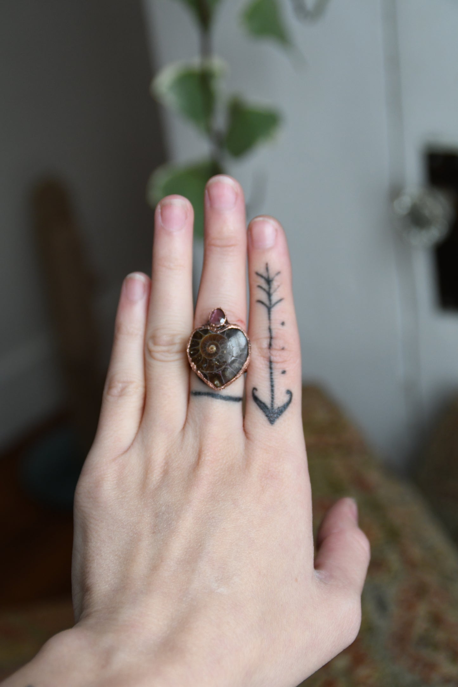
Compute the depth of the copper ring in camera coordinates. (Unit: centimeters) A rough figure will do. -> 28 cm.
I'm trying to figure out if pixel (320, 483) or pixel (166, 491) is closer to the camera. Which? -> Pixel (166, 491).
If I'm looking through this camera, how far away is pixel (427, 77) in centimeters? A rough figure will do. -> 40 cm.
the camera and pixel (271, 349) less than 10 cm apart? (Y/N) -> N.
